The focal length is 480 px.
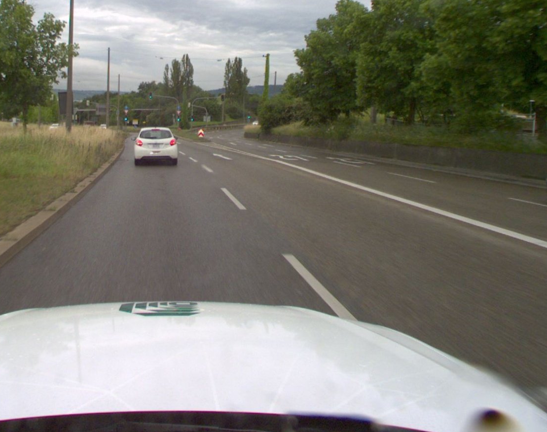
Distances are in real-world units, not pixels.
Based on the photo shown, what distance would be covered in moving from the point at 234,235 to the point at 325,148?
31.1 meters

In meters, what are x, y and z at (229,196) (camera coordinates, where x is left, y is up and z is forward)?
(0.99, 0.40, 10.37)

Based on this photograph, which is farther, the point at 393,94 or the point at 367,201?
the point at 393,94

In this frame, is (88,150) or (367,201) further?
(88,150)

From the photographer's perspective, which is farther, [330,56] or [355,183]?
[330,56]

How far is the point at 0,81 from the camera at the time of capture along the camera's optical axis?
68.2 feet

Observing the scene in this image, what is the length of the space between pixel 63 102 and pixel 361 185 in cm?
2350

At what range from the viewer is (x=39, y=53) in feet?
70.9

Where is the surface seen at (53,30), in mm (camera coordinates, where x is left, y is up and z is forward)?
(11358, 9317, 21944)

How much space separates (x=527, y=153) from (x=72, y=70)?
2468 centimetres

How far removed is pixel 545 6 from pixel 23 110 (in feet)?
70.0

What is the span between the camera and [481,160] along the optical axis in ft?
67.5

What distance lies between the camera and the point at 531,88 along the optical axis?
19.4 meters

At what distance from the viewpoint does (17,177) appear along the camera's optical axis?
35.4 feet

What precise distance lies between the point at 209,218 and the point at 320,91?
100 feet

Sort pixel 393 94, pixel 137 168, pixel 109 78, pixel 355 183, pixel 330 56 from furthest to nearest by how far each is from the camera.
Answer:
pixel 109 78, pixel 330 56, pixel 393 94, pixel 137 168, pixel 355 183

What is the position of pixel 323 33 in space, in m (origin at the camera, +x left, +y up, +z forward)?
(-3.52, 13.01, 34.87)

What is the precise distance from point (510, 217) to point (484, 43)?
11.6 metres

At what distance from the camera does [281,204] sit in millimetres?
9447

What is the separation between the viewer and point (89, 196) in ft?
31.9

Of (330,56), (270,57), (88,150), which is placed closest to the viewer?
(88,150)

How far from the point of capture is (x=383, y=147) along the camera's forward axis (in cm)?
2824

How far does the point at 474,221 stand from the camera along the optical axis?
885cm
